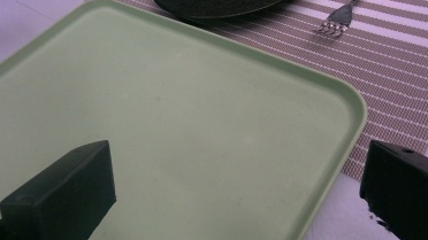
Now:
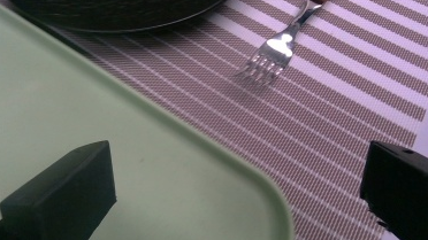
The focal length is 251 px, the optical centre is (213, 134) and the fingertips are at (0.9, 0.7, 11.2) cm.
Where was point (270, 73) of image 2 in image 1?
[339, 30]
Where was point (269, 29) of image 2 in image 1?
[331, 8]
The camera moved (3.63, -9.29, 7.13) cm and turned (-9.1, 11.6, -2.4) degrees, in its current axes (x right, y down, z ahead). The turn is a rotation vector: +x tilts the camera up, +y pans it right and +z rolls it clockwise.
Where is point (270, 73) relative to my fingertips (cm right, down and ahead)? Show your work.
Same point in image 1: (339, 30)
Lens distortion: small
With the camera's turn undone = (339, 30) rotated by (9.1, -11.6, 2.4) degrees = (292, -5)
Shift in y = -5 − 73 = -78 px
Pixels from centre = -5 − 134 = -139 px
Depth = (focal length × move down − pixels from centre × move ahead) ÷ shift = (251 × (-9.29) − (-139) × 7.13) ÷ (-78) = (-2331.79 − (-991.07)) ÷ (-78) = -1340.72 ÷ (-78) = 17.2 cm
Right of the camera = (x − centre x) × depth ÷ focal length = (270 − 213) × 17.2 ÷ 251 = 3.9 cm
Down from the camera = (y − centre y) × depth ÷ focal length = (73 − 134) × 17.2 ÷ 251 = -4.2 cm
Offset = (right, down, depth) − fingertips = (3.9, -4.2, 17.2) − (0.9, 0.7, 11.2) = (3.0, -4.9, 6.0) cm
Between the fingers? no
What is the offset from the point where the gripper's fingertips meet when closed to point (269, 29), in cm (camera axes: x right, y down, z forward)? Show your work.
Same point in image 1: (331, 8)
Lens distortion: small
With the camera's turn undone = (331, 8) rotated by (9.1, -11.6, 2.4) degrees = (287, -30)
Shift in y = -30 − 29 = -59 px
Pixels from centre = -30 − 134 = -164 px
Depth = (focal length × move down − pixels from centre × move ahead) ÷ shift = (251 × (-9.29) − (-164) × 7.13) ÷ (-59) = (-2331.79 − (-1169.32)) ÷ (-59) = -1162.47 ÷ (-59) = 19.7 cm
Right of the camera = (x − centre x) × depth ÷ focal length = (269 − 213) × 19.7 ÷ 251 = 4.4 cm
Down from the camera = (y − centre y) × depth ÷ focal length = (29 − 134) × 19.7 ÷ 251 = -8.2 cm
Offset = (right, down, depth) − fingertips = (4.4, -8.2, 19.7) − (0.9, 0.7, 11.2) = (3.5, -8.9, 8.5) cm
Between the fingers? no
